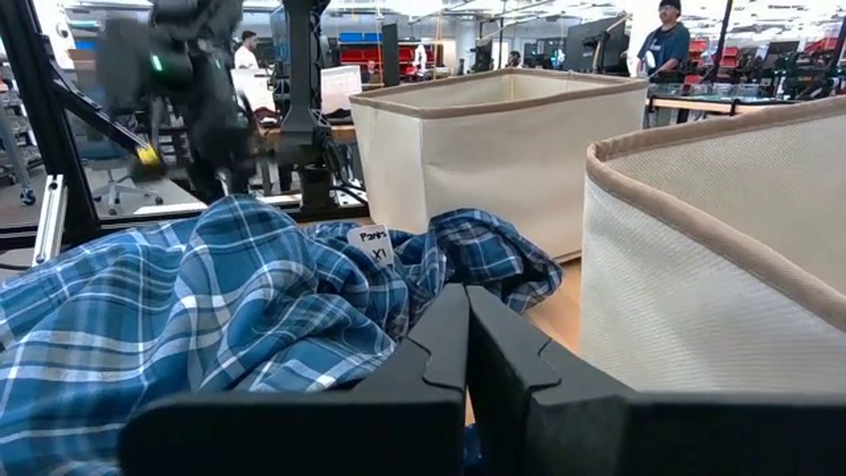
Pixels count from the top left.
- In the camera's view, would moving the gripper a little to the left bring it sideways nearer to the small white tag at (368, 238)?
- Yes.
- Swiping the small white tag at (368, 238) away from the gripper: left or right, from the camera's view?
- Left.
